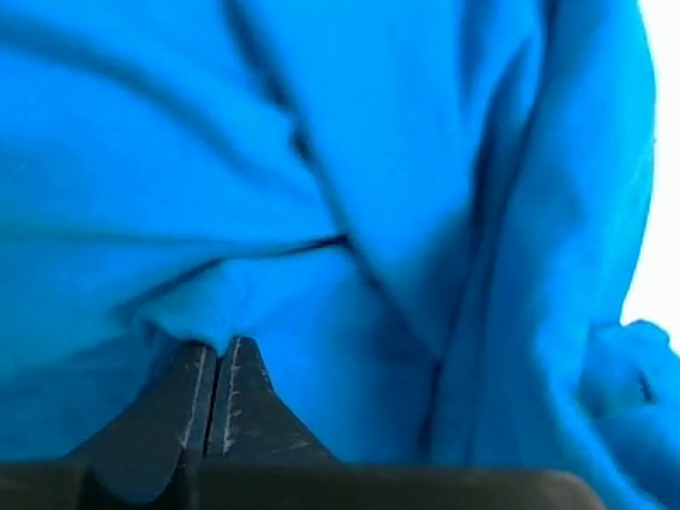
A string stretched from the spot at [100, 156] to the blue t-shirt at [57, 115] would measure 0.01 m.
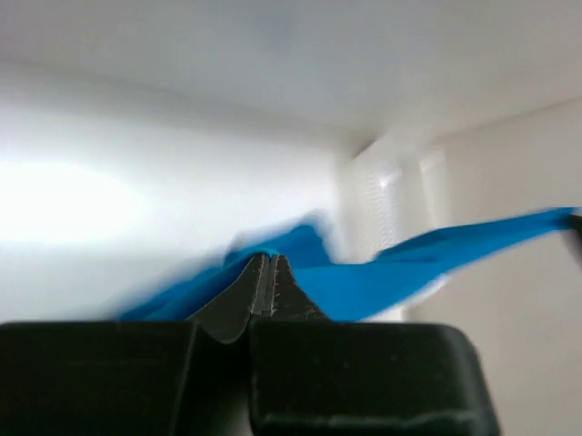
A string stretched from the spot at [576, 212] to the spot at [395, 365] would measure 0.55 m.
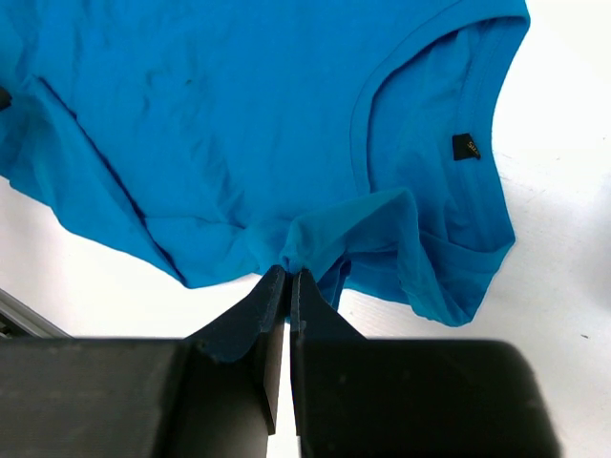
A string stretched from the shirt at [220, 114] to the spot at [504, 145] would measure 0.22 m.
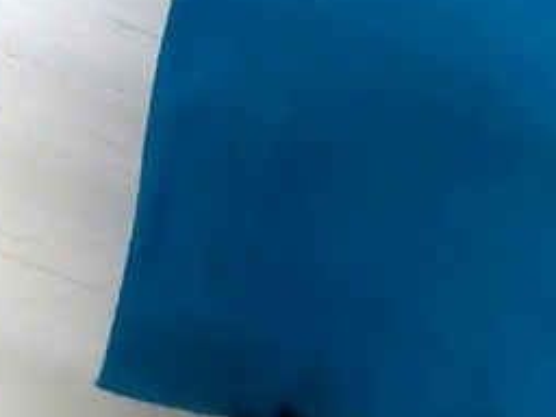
A string stretched from the spot at [389, 400] to the spot at [437, 196] would measure 0.04 m.
